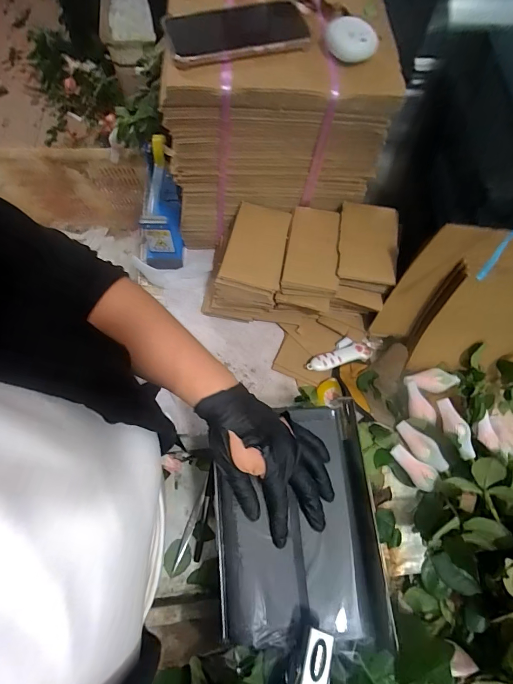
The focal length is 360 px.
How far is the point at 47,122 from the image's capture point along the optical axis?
6.920 ft

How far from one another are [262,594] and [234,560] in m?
0.038

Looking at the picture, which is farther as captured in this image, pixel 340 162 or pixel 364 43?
pixel 340 162

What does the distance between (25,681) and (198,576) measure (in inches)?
14.40

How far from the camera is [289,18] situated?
0.459 metres

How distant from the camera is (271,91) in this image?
406 millimetres

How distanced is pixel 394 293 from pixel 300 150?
24.0cm

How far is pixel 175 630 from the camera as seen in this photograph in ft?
1.490

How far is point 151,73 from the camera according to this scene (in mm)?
836

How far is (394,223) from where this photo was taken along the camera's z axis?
0.541 metres

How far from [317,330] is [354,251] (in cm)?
14.8

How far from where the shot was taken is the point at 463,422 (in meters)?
0.496

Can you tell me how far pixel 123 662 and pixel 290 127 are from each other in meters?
0.527

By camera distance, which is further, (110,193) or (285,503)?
(110,193)

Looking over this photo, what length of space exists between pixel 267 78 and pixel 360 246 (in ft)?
0.794

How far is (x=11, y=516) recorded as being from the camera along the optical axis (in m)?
0.160

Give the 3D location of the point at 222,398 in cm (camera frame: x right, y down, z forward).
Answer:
(-3.2, 5.4, 33.8)

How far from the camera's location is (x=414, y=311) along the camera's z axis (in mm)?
538

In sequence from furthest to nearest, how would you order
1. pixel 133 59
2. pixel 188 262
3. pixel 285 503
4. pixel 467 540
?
pixel 133 59 → pixel 188 262 → pixel 467 540 → pixel 285 503

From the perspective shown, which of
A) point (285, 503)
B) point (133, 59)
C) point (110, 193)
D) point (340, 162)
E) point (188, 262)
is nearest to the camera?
point (285, 503)

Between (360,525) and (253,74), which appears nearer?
(360,525)

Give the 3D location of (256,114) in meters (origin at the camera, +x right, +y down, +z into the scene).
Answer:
(0.000, -0.276, 0.431)

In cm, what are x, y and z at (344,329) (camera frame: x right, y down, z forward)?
(14.9, -2.1, 60.2)
